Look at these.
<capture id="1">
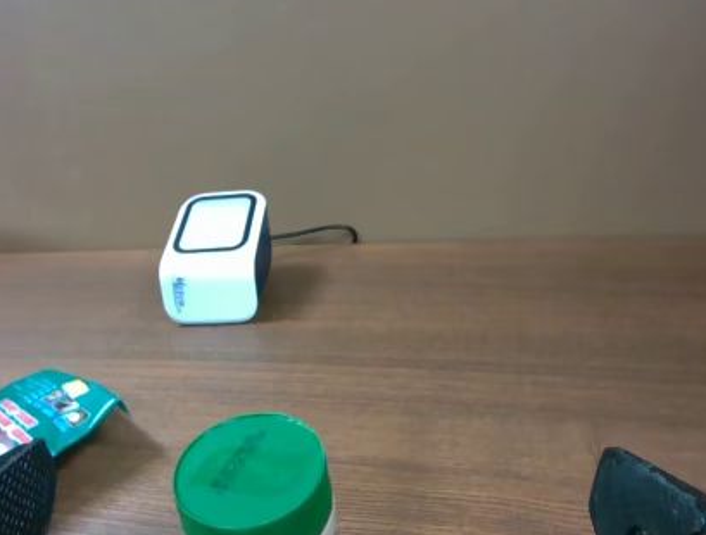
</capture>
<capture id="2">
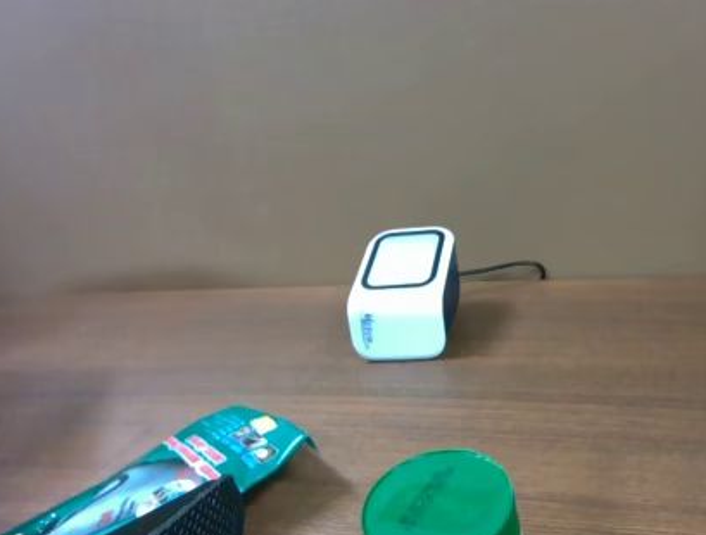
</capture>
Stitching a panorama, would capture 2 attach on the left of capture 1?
Yes
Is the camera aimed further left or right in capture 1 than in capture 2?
Right
